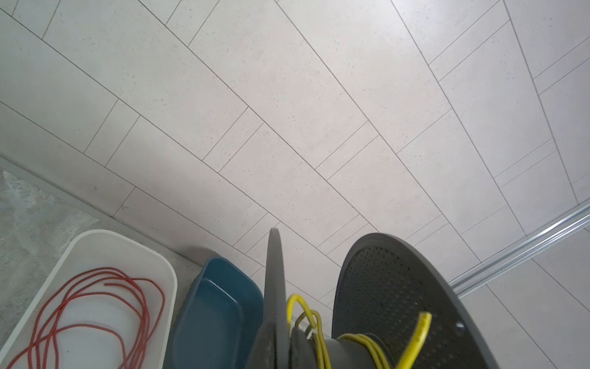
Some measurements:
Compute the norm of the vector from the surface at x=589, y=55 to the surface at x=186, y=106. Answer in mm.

694 millimetres

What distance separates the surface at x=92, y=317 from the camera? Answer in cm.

35.7 centimetres

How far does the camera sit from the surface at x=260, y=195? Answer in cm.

54.6 centimetres

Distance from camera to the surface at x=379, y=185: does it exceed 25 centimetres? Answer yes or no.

yes

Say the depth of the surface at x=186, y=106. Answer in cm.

43.0 centimetres

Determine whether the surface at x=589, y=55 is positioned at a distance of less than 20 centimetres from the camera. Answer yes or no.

no

